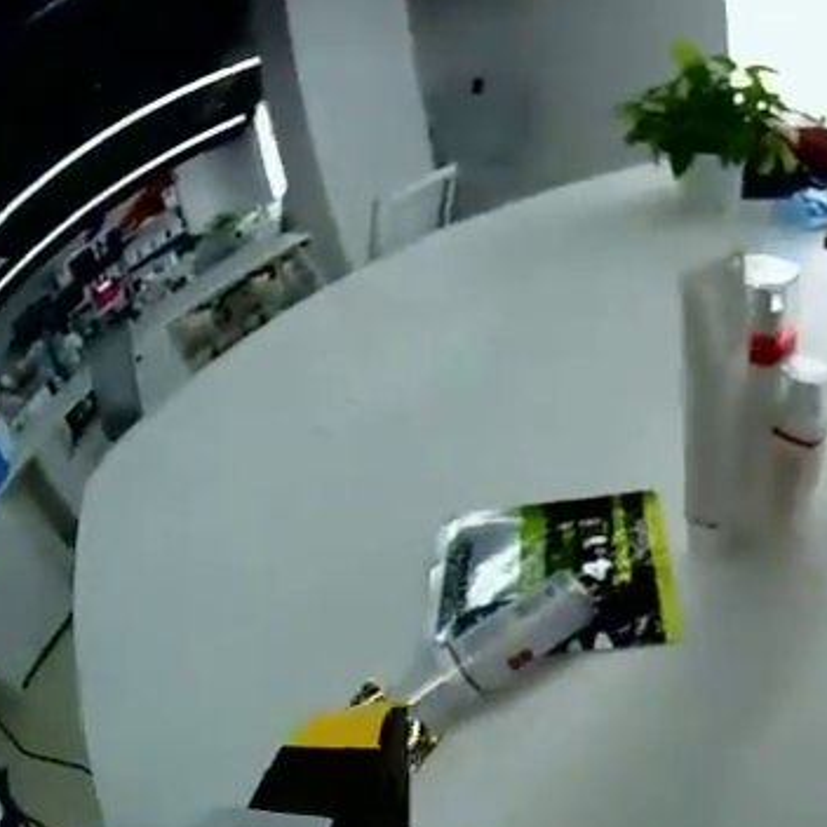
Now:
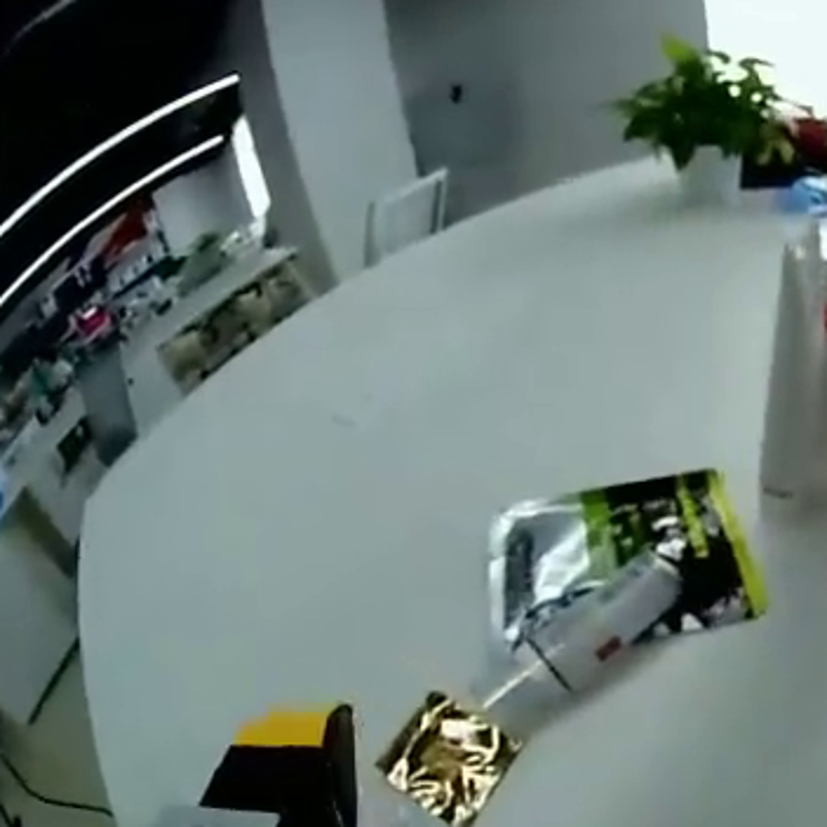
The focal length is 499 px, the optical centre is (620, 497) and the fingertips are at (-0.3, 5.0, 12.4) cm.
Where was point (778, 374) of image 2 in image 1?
[690, 408]
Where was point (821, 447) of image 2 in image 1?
[747, 480]
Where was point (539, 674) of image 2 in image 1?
[454, 679]
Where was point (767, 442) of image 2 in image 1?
[687, 473]
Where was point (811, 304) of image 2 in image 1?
[726, 336]
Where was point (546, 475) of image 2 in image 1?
[500, 486]
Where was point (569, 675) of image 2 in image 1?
[482, 682]
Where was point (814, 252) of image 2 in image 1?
[736, 281]
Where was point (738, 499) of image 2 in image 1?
[671, 523]
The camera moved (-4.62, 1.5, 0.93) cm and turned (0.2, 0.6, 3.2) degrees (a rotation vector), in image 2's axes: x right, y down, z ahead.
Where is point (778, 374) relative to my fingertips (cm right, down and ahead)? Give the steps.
In image 1: (690, 408)
Lens distortion: too large to triangulate
Estimated depth ≈ 22.4 cm
Right of the camera ≈ 7.6 cm
Down from the camera ≈ -5.8 cm
From the fingertips = (right, down, depth) − fingertips = (7.6, -5.8, 22.4) − (-0.3, 5.0, 12.4) = (7.9, -10.8, 10.0) cm
Is that point where the fingertips would close? no
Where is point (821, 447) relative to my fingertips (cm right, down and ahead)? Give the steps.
In image 1: (747, 480)
Lens distortion: too large to triangulate
Estimated depth ≈ 30.2 cm
Right of the camera ≈ 12.9 cm
Down from the camera ≈ -3.2 cm
From the fingertips = (right, down, depth) − fingertips = (12.9, -3.2, 30.2) − (-0.3, 5.0, 12.4) = (13.2, -8.2, 17.8) cm
Is that point where the fingertips would close? no
